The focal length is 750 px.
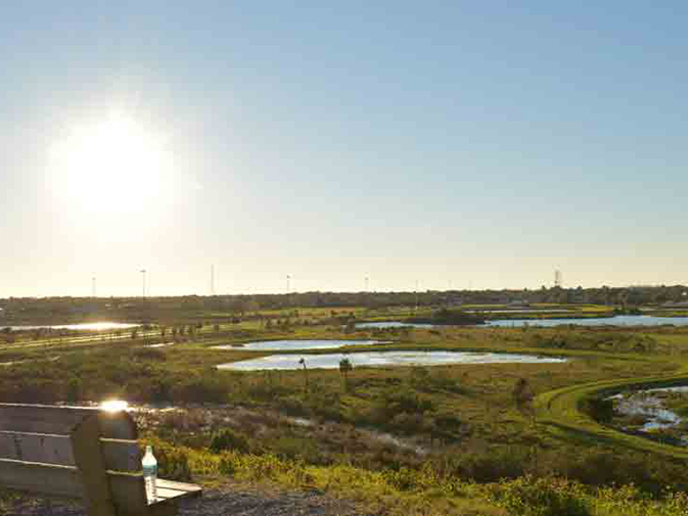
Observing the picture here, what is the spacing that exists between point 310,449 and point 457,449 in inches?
246

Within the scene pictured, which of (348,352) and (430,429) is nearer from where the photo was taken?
(430,429)

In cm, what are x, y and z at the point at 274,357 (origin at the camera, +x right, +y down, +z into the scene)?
(-625, 894, 6741)

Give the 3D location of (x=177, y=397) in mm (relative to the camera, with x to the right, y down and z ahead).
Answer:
(-9204, 7751, 41499)

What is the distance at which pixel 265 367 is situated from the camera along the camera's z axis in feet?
190

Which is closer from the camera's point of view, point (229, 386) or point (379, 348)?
point (229, 386)

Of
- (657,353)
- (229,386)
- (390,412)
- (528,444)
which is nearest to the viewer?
(528,444)

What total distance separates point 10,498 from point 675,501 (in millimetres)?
12157

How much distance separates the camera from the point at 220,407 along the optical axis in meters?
38.8

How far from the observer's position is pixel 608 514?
12107 millimetres

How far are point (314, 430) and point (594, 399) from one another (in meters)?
16.8

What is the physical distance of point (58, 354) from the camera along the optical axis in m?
65.7

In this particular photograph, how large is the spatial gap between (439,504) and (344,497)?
1.59 meters

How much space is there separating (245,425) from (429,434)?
7780 mm

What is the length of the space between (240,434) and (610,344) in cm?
5570

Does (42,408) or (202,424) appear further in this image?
(202,424)

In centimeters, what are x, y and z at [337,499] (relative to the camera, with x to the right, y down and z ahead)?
(-10, 401, 1242)

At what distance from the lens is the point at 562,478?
19.2 meters

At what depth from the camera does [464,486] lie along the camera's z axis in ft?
47.2

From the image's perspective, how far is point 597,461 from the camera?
2081 cm

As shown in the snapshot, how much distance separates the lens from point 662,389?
44388 millimetres

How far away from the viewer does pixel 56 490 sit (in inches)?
251

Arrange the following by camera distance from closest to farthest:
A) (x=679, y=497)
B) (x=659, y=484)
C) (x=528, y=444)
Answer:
(x=679, y=497), (x=659, y=484), (x=528, y=444)
